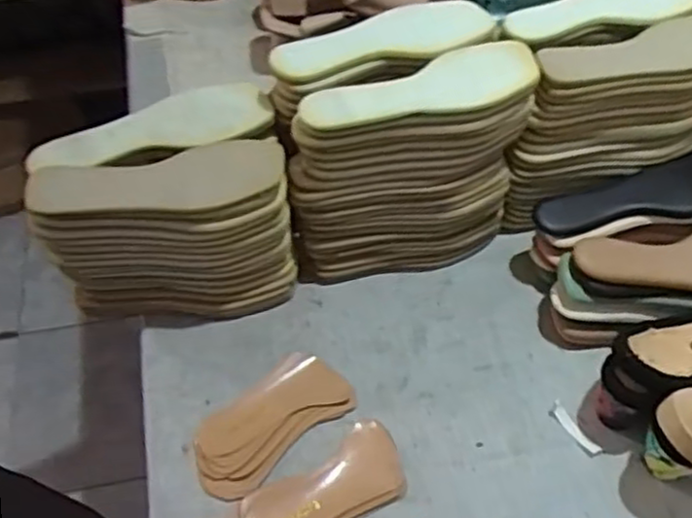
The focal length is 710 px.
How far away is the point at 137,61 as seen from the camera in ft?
3.468

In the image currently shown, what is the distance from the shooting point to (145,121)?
717 mm

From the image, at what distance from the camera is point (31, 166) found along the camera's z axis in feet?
2.219

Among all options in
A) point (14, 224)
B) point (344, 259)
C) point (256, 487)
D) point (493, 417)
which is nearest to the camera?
point (256, 487)

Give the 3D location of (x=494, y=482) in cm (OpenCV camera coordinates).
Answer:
(14.7, 22.0, 70.1)

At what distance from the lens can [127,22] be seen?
1.097m

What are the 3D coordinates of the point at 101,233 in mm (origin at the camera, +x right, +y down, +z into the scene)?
(-230, -24, 671)

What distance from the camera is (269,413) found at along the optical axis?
72.1 centimetres

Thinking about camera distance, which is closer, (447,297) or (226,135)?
(226,135)

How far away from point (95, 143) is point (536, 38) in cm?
48.8

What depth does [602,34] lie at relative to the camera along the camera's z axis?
2.650 feet

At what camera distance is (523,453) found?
0.723 meters

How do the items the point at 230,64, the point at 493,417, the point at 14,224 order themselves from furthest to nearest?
the point at 14,224 > the point at 230,64 > the point at 493,417

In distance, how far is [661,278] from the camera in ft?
2.459

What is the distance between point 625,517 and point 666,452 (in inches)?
3.03

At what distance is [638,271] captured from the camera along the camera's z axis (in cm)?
75.3

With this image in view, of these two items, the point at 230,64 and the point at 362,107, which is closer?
the point at 362,107

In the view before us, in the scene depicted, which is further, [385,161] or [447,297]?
[447,297]

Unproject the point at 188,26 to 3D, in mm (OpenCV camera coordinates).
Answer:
(-246, -362, 1110)

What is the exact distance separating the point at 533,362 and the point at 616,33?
1.258 ft

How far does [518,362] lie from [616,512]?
0.582ft

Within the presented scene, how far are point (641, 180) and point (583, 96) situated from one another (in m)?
0.133

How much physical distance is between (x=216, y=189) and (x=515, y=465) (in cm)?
40.5
